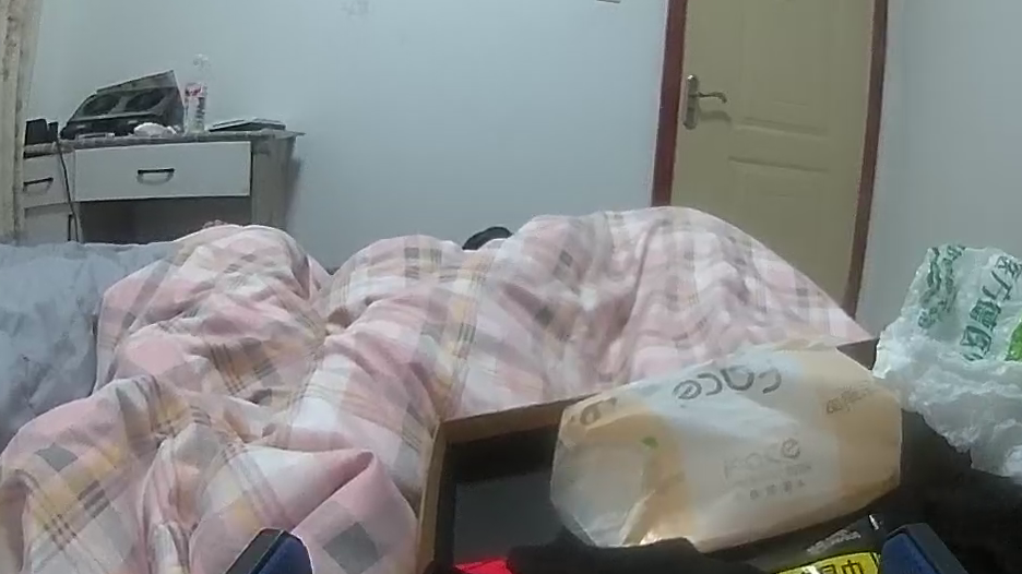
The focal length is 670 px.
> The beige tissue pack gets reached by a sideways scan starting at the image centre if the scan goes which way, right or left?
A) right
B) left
A
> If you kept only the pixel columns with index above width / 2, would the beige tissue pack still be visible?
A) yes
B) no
A
